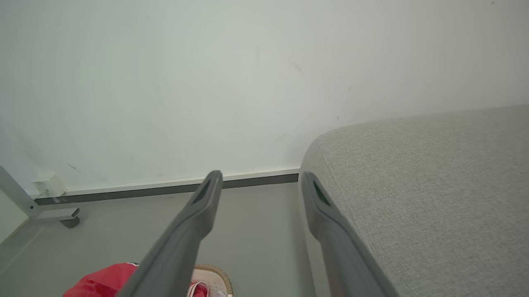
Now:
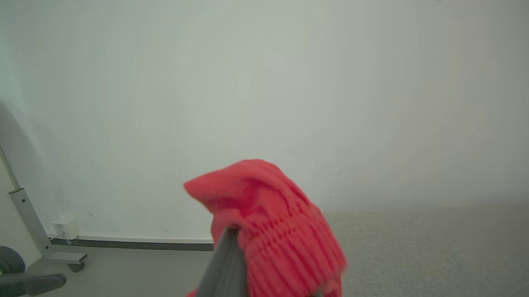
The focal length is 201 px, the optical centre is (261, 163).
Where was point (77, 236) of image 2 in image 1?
[63, 193]
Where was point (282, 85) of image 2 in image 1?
out of view
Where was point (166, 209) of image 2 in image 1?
[156, 150]
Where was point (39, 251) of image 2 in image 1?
[25, 213]
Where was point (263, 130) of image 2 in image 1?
[261, 38]
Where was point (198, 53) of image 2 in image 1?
out of view
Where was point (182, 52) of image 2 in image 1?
out of view
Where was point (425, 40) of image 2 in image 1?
out of view
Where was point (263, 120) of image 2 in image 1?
[259, 24]
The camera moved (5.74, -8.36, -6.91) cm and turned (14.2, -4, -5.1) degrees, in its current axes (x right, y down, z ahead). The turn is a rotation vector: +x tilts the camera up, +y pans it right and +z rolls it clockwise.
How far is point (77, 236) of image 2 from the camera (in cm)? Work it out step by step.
Same point in image 1: (63, 193)
Lens distortion: too large to triangulate
Depth ≈ 92.0 cm
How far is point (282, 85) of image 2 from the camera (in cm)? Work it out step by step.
Same point in image 1: out of view, so can't triangulate
Depth ≈ 62.3 cm
